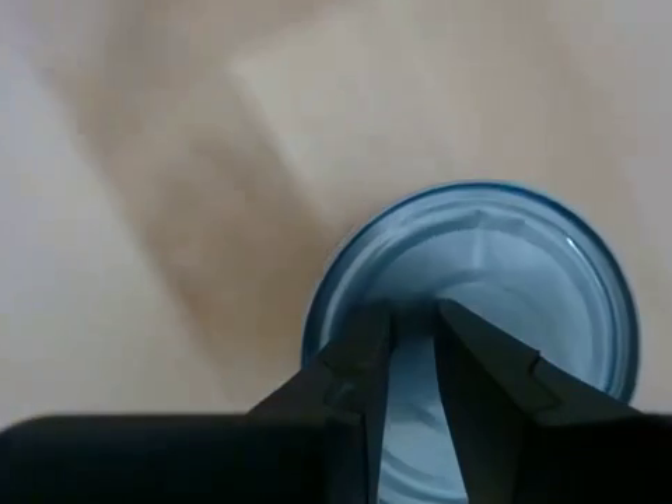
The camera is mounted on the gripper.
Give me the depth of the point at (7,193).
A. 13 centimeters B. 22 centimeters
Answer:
A
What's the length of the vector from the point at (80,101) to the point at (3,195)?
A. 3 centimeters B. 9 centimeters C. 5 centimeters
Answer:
A
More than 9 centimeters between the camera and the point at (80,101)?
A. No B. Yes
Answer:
B
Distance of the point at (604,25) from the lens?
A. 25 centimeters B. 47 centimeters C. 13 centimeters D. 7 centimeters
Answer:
C
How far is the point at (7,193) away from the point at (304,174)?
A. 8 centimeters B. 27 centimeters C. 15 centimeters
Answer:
A
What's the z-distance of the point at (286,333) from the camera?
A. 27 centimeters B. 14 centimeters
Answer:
B
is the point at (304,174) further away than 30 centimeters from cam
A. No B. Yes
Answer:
A
